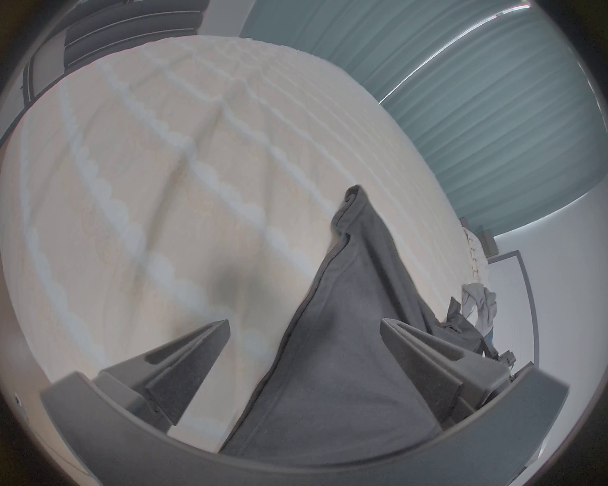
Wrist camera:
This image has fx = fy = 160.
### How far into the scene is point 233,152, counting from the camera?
Approximately 14.1 cm.

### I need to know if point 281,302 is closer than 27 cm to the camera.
Yes.

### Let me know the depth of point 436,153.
Approximately 100.7 cm.

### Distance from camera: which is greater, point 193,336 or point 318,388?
Point 318,388.

